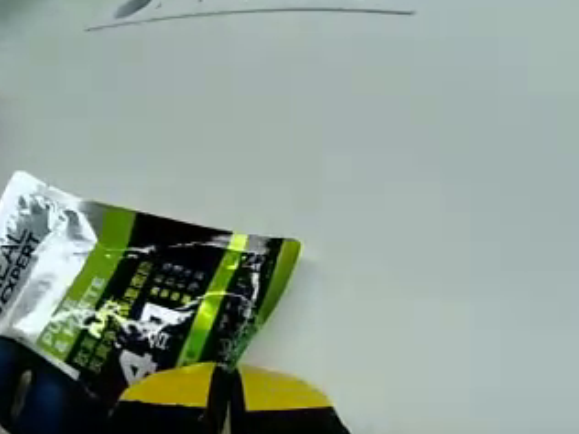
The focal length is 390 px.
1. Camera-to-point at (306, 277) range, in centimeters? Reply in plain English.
The distance between the lens and the point at (306, 277) is 14.2 cm.
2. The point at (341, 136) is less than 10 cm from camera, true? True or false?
False
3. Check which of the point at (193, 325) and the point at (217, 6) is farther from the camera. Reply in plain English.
Checking the point at (193, 325) against the point at (217, 6), the farther from the camera turns out to be the point at (217, 6).
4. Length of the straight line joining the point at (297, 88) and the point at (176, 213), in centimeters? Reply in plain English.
The Euclidean distance from the point at (297, 88) to the point at (176, 213) measures 9.3 cm.
